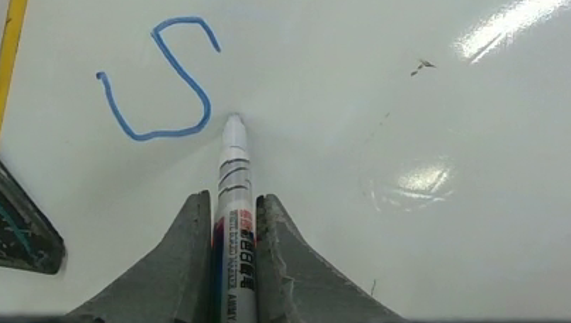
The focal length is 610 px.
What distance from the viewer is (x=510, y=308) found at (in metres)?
0.24

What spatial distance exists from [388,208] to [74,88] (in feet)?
0.39

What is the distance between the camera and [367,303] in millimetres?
85

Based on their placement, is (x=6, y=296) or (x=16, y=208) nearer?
(x=16, y=208)

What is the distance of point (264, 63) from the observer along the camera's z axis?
0.662 ft

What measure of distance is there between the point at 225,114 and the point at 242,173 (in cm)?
5.2

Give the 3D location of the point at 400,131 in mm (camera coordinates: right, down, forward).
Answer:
(38, -10, 210)

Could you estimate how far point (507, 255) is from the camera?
0.23m

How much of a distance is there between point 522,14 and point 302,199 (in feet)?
0.31

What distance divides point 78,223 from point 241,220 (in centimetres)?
11.9

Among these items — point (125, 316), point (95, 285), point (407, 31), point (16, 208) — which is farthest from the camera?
point (95, 285)

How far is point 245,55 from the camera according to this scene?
201 mm

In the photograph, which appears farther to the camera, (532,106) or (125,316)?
(532,106)

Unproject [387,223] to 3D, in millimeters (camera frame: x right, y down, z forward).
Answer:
(36, 22, 225)

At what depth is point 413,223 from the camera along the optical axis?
225 mm

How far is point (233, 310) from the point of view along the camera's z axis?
10.5 cm

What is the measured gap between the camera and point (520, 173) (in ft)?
0.70

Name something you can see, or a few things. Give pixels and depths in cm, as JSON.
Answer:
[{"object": "board", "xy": [523, 78], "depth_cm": 20.1}, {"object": "grey marker", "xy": [235, 184], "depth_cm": 15.6}]
